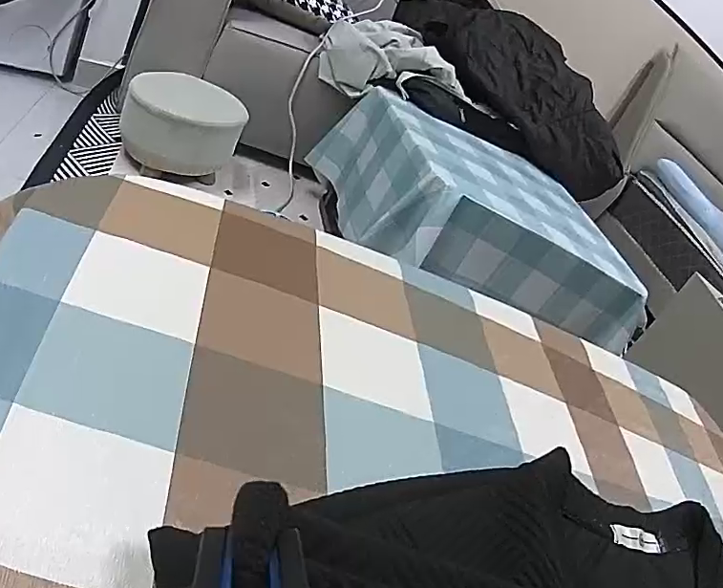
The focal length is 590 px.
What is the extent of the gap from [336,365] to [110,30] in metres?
1.805

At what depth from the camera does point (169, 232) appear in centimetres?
37.1

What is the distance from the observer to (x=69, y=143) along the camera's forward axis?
1415mm

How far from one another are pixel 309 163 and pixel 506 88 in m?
0.707

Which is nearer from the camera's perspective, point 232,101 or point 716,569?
point 716,569

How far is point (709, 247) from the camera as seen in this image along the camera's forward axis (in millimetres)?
2395

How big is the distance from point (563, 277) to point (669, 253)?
1.602 m

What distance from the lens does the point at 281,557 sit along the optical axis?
10.2cm

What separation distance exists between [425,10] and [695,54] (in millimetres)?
1883

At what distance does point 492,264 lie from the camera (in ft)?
3.967

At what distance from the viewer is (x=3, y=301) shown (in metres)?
0.254

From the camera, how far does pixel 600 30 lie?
2723 mm

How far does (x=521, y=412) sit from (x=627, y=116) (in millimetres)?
3177

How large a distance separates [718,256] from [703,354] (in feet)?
5.626

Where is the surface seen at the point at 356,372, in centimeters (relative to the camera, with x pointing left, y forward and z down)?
(0.3, 35.0, 4.6)

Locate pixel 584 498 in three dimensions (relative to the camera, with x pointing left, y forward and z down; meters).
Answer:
(-0.150, 0.349, 0.124)

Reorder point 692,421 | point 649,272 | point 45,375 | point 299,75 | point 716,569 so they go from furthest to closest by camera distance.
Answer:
1. point 649,272
2. point 299,75
3. point 692,421
4. point 716,569
5. point 45,375

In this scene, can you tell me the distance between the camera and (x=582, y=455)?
0.414m

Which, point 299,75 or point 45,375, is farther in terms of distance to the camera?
point 299,75

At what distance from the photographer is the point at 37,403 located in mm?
219

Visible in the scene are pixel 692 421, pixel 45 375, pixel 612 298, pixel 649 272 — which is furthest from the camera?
pixel 649 272

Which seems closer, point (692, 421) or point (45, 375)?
point (45, 375)

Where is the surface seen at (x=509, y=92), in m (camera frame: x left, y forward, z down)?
(-0.505, 1.845, -0.675)
